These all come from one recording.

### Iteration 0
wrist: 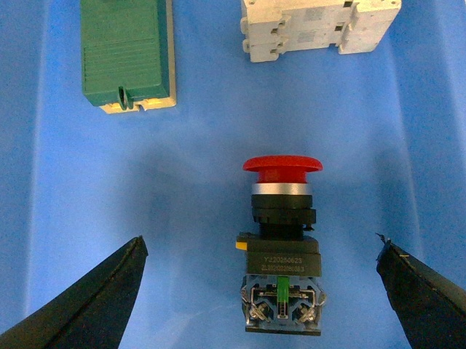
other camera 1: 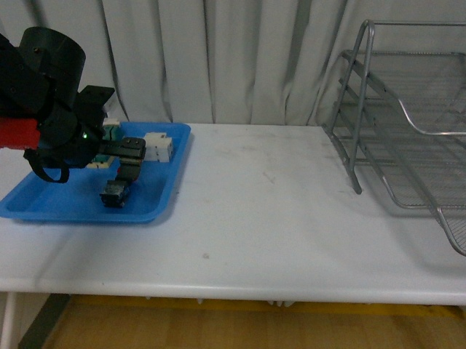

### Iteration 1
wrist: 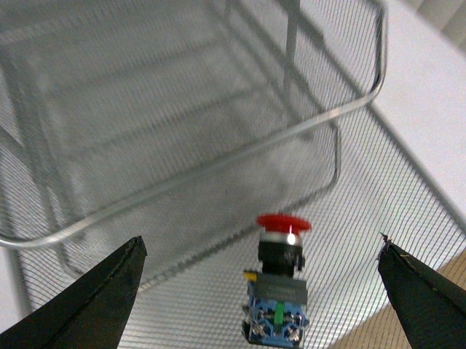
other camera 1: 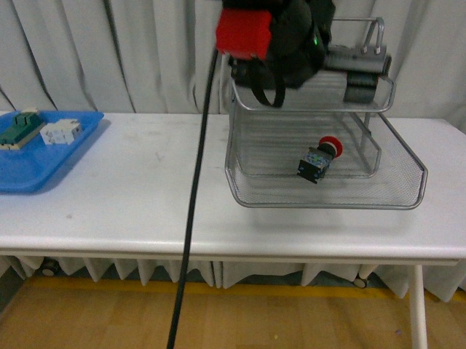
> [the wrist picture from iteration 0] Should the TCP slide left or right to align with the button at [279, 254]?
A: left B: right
B
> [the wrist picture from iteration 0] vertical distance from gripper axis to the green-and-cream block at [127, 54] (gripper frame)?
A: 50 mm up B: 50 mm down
A
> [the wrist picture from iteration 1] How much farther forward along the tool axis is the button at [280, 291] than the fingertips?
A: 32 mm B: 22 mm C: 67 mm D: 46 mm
A
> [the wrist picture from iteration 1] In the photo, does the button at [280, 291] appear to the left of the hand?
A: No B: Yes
A
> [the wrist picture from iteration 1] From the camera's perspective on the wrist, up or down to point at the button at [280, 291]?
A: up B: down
B
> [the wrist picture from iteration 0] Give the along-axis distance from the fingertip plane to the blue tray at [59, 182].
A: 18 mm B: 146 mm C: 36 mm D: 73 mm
D
